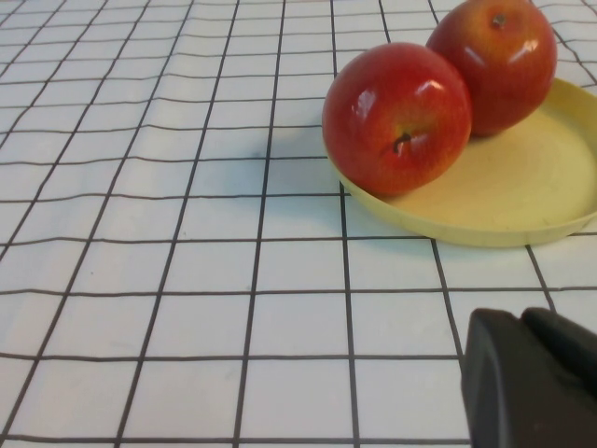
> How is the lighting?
bright, with soft shadows
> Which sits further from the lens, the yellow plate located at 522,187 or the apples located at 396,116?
yellow plate
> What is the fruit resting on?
a yellow plate
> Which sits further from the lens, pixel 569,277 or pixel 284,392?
pixel 569,277
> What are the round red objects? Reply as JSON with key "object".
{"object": "apples"}
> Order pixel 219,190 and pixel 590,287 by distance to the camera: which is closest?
pixel 590,287
